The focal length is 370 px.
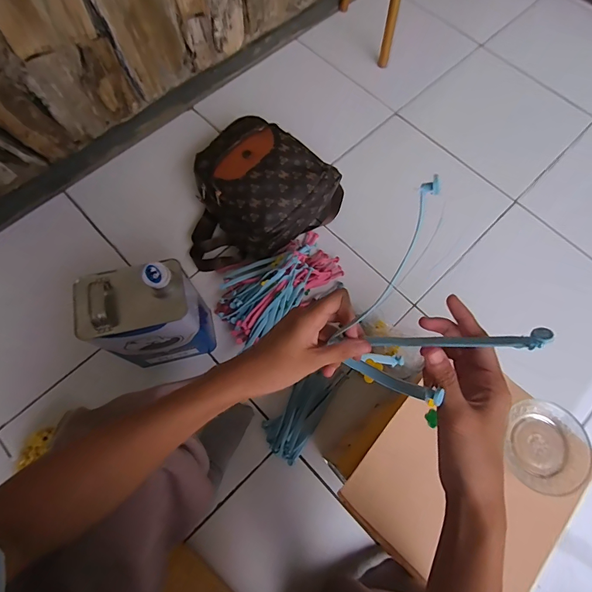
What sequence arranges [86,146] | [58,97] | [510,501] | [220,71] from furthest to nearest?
[220,71], [86,146], [58,97], [510,501]

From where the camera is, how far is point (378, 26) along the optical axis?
113.5 cm

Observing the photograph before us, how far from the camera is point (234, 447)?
27.54 inches

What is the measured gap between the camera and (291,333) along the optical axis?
0.308 m

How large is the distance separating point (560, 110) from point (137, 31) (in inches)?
44.31

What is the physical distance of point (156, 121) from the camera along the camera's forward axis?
3.094 ft

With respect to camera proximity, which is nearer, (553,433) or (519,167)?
(553,433)

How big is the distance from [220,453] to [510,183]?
112.9cm

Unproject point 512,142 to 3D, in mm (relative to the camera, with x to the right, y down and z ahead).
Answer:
(652, -462, 1112)

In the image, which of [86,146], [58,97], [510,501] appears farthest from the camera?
[86,146]

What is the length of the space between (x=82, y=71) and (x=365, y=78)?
0.746 m

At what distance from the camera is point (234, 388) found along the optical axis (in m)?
0.300

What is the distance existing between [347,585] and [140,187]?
0.941m

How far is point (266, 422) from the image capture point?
0.721 metres

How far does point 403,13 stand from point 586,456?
4.043ft

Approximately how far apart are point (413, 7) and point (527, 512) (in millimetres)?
1321

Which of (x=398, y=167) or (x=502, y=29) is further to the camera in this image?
(x=502, y=29)

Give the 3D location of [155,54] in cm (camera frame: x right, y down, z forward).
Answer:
(-32.4, -55.7, 85.1)

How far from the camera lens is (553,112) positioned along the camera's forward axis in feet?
3.474

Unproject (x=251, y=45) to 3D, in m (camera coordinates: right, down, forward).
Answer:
(-0.121, -0.680, 1.002)

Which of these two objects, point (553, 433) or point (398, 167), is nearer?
point (553, 433)

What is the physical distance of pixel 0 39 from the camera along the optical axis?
64.2cm

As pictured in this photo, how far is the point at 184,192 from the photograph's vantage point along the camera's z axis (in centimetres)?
100.4
